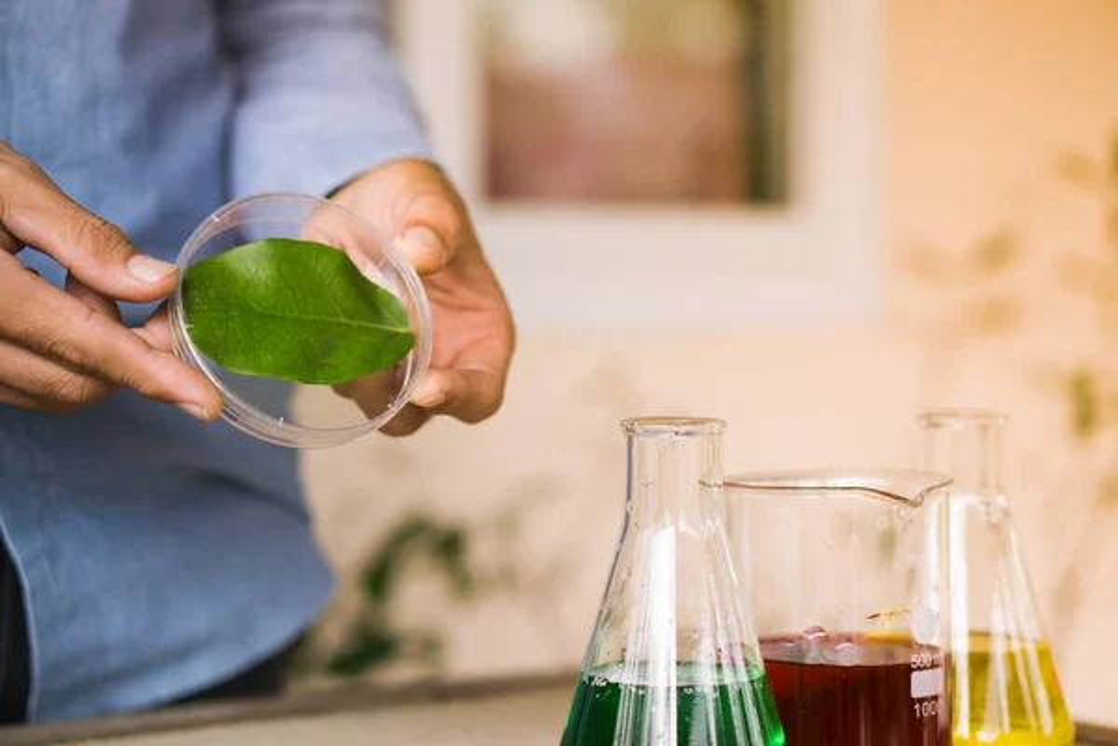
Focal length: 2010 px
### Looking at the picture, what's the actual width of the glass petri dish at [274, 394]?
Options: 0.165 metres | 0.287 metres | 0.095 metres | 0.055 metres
0.095 metres

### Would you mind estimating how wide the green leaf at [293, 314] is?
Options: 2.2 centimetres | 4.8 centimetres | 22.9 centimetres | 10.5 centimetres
4.8 centimetres

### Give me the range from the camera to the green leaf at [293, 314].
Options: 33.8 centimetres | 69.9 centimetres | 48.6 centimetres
69.9 centimetres

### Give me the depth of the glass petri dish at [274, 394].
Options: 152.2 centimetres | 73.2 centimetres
73.2 centimetres

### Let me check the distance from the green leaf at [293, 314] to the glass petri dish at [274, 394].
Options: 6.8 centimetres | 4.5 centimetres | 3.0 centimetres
4.5 centimetres

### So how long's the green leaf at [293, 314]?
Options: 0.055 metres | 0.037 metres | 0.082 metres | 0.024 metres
0.082 metres

